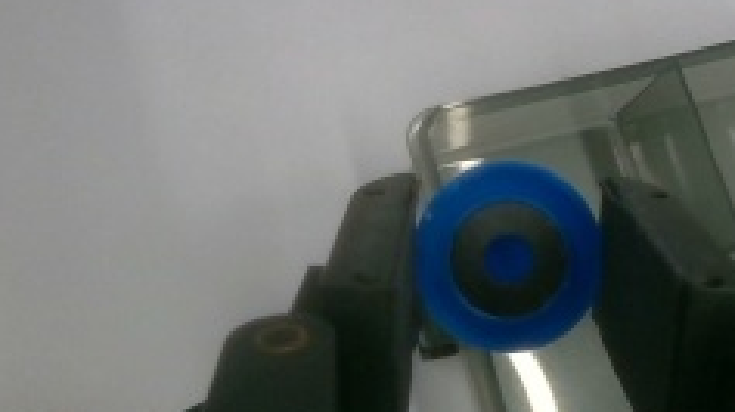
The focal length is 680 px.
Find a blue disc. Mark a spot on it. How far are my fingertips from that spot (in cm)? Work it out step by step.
Where the fingertips would meet: at (498, 221), depth ~ 11.2 cm
Blue disc: at (497, 184), depth ~ 8.5 cm
Ahead = object depth - fingertip depth = 8.5 - 11.2 = -2.7 cm
Right of the fingertips ~ -0.2 cm
Down from the fingertips ~ -0.6 cm
Distance = sqrt(ahead**2 + right**2 + down**2) = sqrt((-2.7)**2 + (-0.2)**2 + (-0.6)**2) = 2.8 cm
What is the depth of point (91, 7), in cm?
18.4
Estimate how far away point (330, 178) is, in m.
0.18
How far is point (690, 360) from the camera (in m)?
0.07
